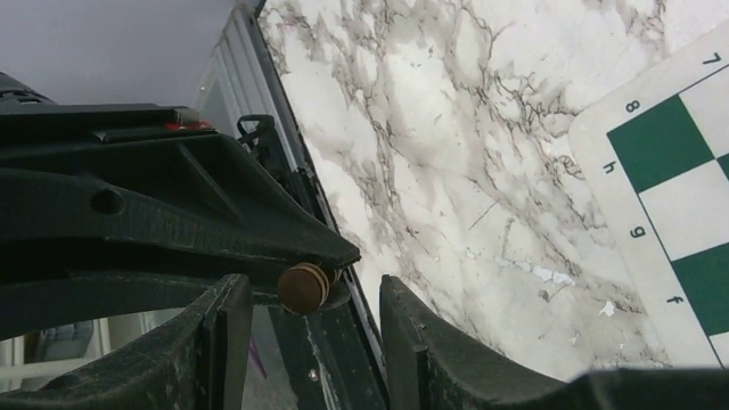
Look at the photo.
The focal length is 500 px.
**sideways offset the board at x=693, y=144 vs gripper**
0.18 metres to the right

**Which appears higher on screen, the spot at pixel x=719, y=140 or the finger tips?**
the spot at pixel x=719, y=140

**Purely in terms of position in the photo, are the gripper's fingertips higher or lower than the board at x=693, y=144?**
lower

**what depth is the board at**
0.23 metres

